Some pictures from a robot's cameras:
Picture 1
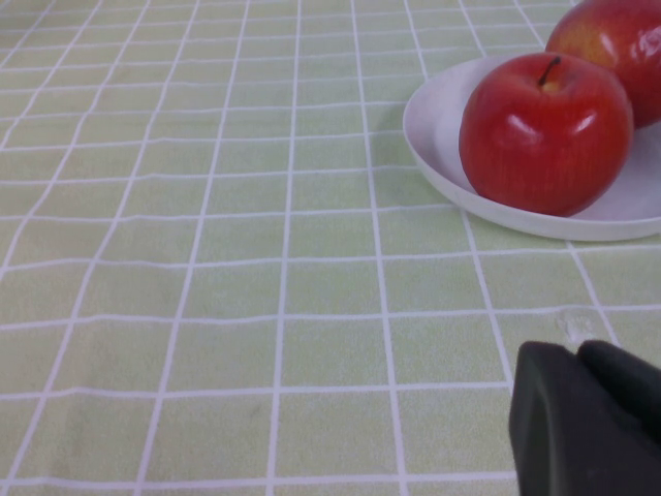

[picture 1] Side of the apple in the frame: right.
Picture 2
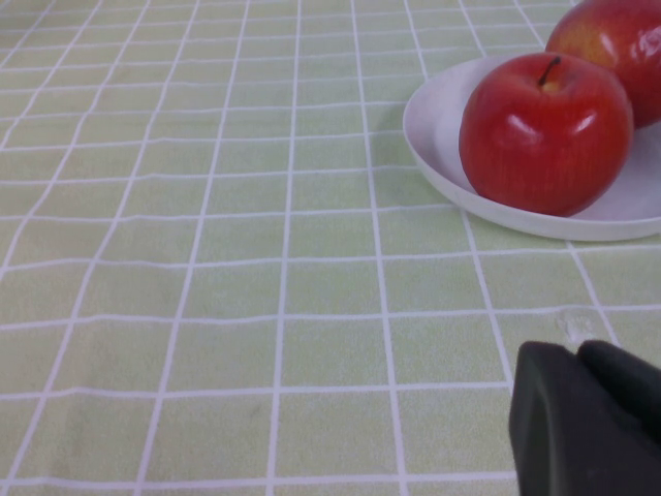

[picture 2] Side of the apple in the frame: right.
